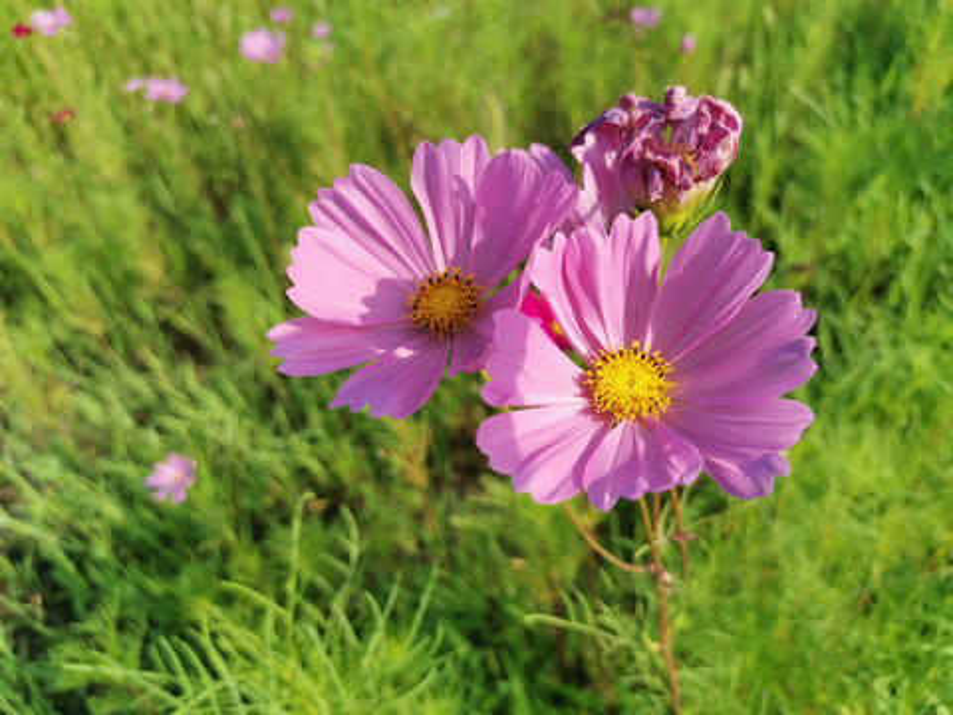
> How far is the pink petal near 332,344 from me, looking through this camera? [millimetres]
202
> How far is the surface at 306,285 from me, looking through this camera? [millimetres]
202
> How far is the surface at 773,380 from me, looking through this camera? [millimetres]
177
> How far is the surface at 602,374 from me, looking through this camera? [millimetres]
207
